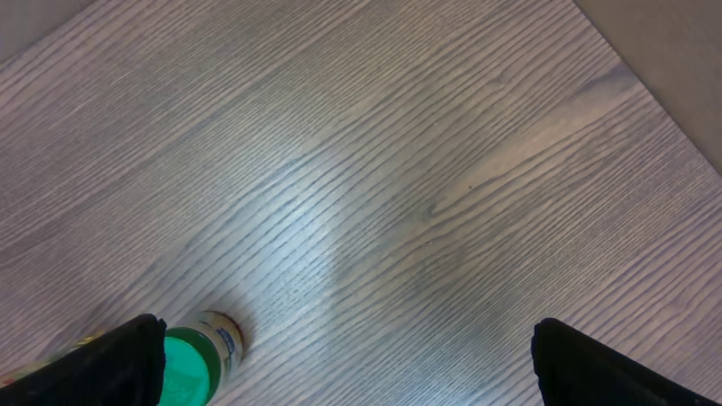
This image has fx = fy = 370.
| lateral correction for the green-lidded jar | 0.117 meters left. |
| depth reading for the green-lidded jar | 0.276 meters. |
| gripper line to the green-lidded jar, vertical (wrist cam) | 0.141 meters down. |
